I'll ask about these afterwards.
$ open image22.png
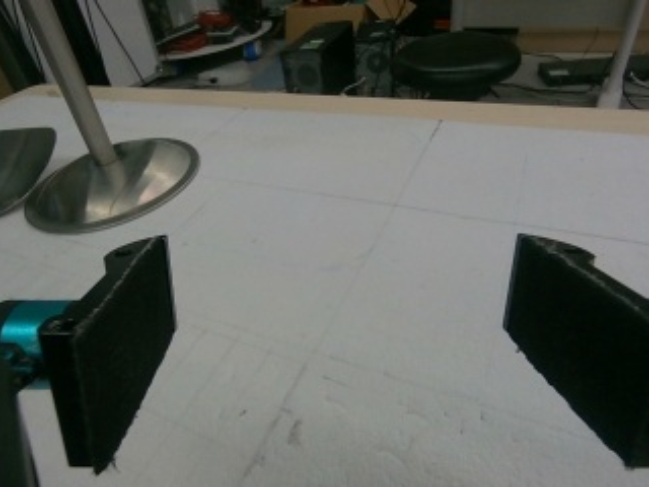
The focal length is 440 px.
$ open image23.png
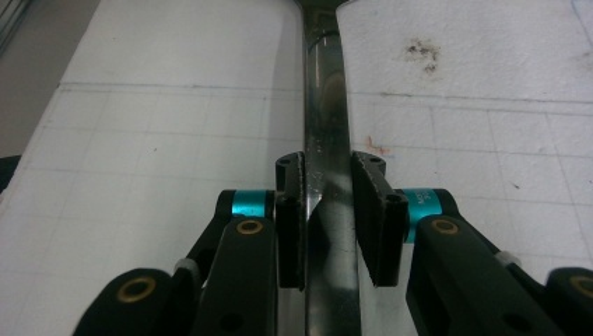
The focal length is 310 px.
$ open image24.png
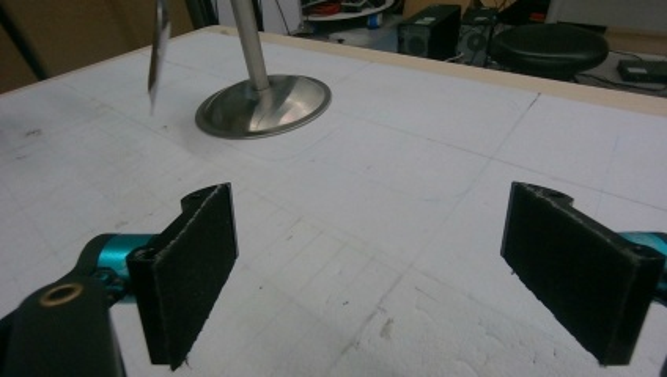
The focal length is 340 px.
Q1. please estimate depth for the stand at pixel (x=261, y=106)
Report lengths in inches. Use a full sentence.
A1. Looking through the camera, the stand at pixel (x=261, y=106) is about 13.6 in away.

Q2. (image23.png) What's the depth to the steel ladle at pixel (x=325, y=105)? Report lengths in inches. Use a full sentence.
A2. The camera is separated from the steel ladle at pixel (x=325, y=105) by 4.4 in.

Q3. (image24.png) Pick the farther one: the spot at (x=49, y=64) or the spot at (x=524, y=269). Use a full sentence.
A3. Checking the spot at (x=49, y=64) against the spot at (x=524, y=269), the farther from the camera turns out to be the spot at (x=49, y=64).

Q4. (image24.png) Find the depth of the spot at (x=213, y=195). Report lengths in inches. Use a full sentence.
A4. The camera sees the spot at (x=213, y=195) at a depth of 3.5 in.

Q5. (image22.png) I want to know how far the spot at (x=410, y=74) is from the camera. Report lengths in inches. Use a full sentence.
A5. The spot at (x=410, y=74) lies at roughly 42.7 in from the camera.

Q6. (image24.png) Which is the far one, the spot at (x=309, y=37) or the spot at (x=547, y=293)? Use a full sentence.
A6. Between the spot at (x=309, y=37) and the spot at (x=547, y=293), the object deeper in the scene is the spot at (x=309, y=37).

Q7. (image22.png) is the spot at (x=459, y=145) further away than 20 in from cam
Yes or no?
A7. no

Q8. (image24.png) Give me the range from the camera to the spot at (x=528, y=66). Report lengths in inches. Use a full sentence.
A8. The distance from the camera to the spot at (x=528, y=66) is 37.2 in.

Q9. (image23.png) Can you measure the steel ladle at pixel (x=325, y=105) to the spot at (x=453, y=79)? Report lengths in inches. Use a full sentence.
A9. The steel ladle at pixel (x=325, y=105) and the spot at (x=453, y=79) sit about 2.6 in from each other.

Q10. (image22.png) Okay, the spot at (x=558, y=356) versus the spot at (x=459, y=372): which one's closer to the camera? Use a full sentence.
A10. From the camera's viewpoint, the closer of the spot at (x=558, y=356) and the spot at (x=459, y=372) is the spot at (x=558, y=356).

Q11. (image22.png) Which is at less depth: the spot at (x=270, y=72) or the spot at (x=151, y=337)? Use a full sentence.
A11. From the camera's viewpoint, the closer of the spot at (x=270, y=72) and the spot at (x=151, y=337) is the spot at (x=151, y=337).

